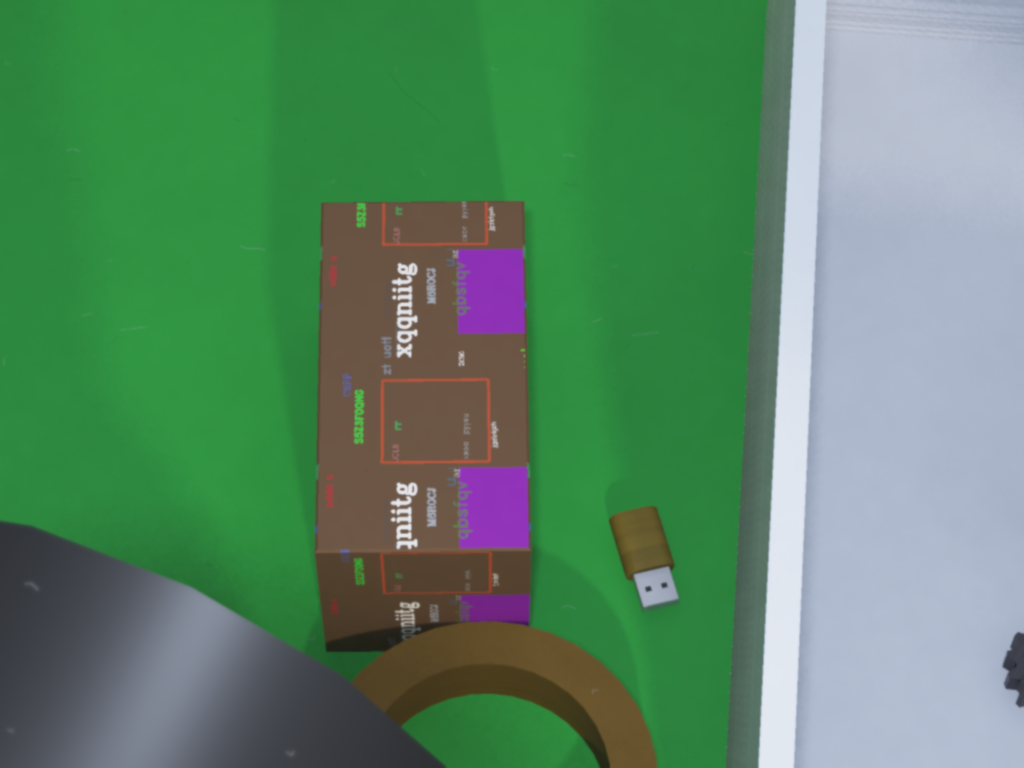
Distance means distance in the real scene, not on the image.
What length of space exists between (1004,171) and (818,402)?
11.4 cm

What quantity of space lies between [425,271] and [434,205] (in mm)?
24

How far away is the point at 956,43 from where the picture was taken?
1.075 meters

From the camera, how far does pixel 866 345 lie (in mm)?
1015

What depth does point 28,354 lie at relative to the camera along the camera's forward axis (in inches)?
39.95

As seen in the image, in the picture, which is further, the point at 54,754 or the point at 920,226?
the point at 920,226

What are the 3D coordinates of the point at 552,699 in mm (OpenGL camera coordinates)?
(13, -98, -945)

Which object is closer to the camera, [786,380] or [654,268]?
[786,380]

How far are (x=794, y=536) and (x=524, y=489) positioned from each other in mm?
133

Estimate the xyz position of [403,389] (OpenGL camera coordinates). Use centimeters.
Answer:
(-3.3, -0.2, -92.4)

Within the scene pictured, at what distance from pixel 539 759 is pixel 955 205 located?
0.248 meters

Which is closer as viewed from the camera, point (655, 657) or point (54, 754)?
point (54, 754)

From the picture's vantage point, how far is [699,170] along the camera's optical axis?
1.052 m

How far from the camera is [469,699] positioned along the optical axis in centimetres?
95.6

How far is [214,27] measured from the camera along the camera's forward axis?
1079mm

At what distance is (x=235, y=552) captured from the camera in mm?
980

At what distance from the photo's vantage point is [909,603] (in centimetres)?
97.0

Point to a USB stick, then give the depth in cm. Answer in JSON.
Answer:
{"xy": [645, 556], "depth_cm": 97.1}
